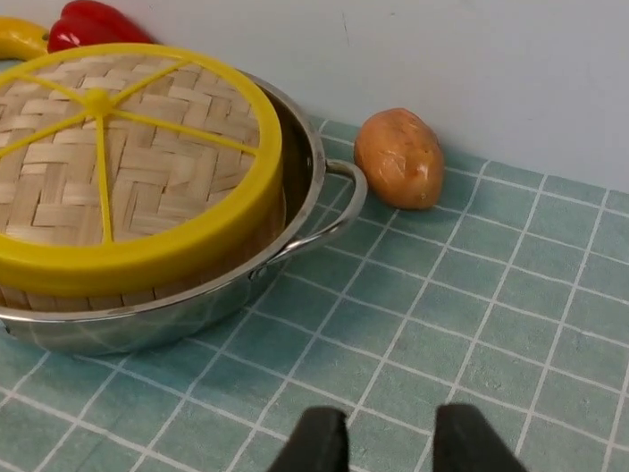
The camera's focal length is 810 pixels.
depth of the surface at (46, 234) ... 47cm
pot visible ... Yep
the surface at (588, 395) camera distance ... 49cm
